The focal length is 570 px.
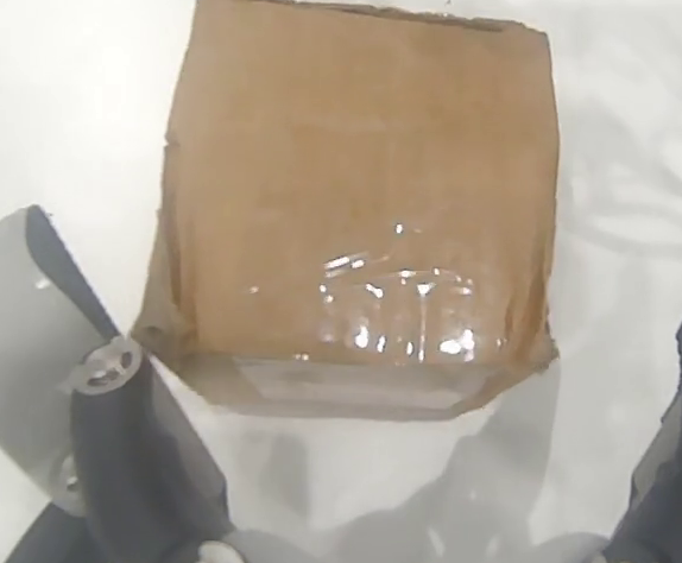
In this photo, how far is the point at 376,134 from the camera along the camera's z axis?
112mm

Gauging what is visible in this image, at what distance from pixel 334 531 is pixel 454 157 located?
11.4 cm

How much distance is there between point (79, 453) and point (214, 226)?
43mm

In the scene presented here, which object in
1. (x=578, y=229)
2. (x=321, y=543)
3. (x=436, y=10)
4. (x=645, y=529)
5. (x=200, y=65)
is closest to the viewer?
(x=645, y=529)

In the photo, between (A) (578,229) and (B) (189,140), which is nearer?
(B) (189,140)

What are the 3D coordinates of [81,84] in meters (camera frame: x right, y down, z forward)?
(-0.095, -0.072, 0.213)

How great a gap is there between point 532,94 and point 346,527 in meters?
0.128

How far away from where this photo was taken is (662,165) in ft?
0.687

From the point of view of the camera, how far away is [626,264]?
0.196 m

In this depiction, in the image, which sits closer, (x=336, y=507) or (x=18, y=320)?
(x=18, y=320)

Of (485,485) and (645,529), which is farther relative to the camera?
(485,485)

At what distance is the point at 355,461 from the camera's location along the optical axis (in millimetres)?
175

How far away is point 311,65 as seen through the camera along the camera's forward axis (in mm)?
118

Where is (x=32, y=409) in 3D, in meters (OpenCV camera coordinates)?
(-0.045, 0.018, 0.091)

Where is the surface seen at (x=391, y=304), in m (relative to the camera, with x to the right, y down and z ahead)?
(0.009, 0.004, 0.102)

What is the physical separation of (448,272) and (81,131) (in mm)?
160

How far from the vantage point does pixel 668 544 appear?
0.218 ft

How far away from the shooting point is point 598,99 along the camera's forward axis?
0.716 feet

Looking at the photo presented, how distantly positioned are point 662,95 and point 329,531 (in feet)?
0.689

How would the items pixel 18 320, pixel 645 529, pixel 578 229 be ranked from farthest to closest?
pixel 578 229 > pixel 18 320 > pixel 645 529

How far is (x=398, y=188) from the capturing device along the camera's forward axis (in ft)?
0.356

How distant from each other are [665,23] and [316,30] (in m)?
0.201

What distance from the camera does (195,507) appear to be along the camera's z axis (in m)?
0.078
